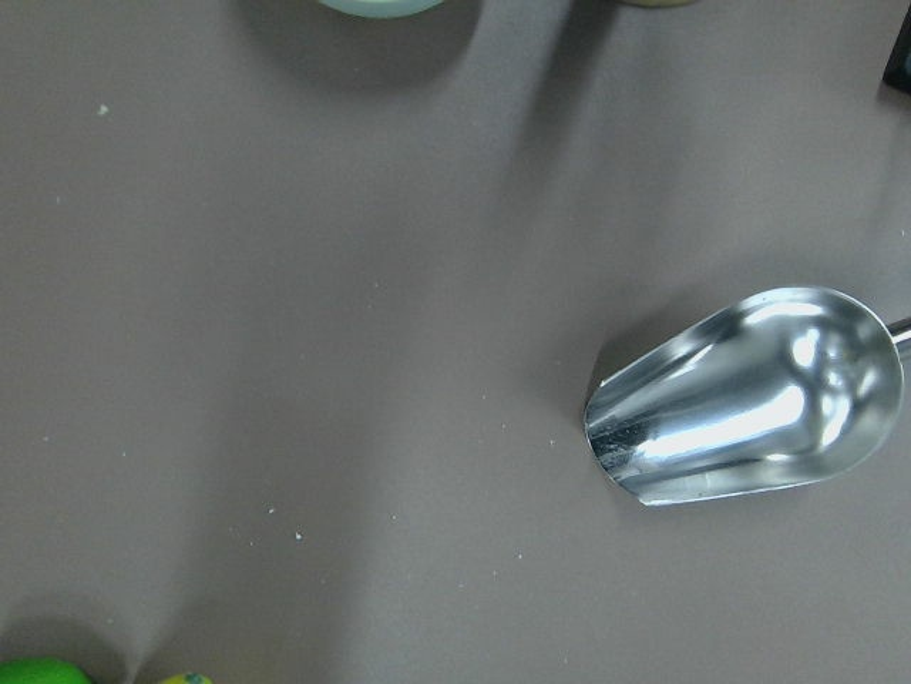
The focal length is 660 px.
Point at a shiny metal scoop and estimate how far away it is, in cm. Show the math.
Position in the image: (776, 392)
Edges: (737, 304), (765, 490)
Size in the image = sqrt((765 - 737)^2 + (490 - 304)^2) = 188 px
Real size: about 9.6 cm
Distance = focal length * real size / size in the image = 660 * 9.6 / 188 = 33.7 cm
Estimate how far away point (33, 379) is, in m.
0.340
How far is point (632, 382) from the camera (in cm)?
33.8
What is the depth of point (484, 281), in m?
0.347
